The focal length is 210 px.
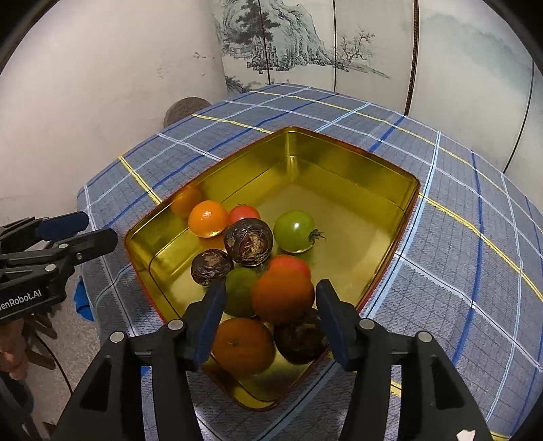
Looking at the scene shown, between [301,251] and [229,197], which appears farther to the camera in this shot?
[229,197]

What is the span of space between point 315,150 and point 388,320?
8.03 inches

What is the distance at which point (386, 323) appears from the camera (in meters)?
0.13

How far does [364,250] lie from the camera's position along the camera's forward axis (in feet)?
0.58

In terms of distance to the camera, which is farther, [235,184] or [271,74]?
[271,74]

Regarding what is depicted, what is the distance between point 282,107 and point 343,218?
1.163 ft

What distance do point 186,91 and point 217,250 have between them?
1.70m

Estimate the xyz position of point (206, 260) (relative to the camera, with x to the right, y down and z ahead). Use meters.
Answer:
(-0.050, 0.024, 0.157)

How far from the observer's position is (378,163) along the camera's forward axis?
0.627 feet

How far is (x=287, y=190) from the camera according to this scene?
0.23 meters

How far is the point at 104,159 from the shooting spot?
110.4cm

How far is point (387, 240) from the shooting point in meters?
0.18

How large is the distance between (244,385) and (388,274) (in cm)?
14.8

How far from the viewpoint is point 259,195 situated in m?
0.23

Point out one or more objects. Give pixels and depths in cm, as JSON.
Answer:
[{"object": "red tomato", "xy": [243, 214], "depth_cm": 18.1}, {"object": "dark wrinkled fruit", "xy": [300, 341], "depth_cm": 11.2}, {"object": "small orange", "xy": [208, 218], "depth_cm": 18.2}, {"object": "green tomato", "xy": [294, 231], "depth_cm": 16.3}, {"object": "gold tin", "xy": [359, 156], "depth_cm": 20.3}]

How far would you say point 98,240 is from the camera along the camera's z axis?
108 mm

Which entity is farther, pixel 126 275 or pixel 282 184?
pixel 282 184

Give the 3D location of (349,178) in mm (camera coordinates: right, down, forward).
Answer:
(96, -62, 234)
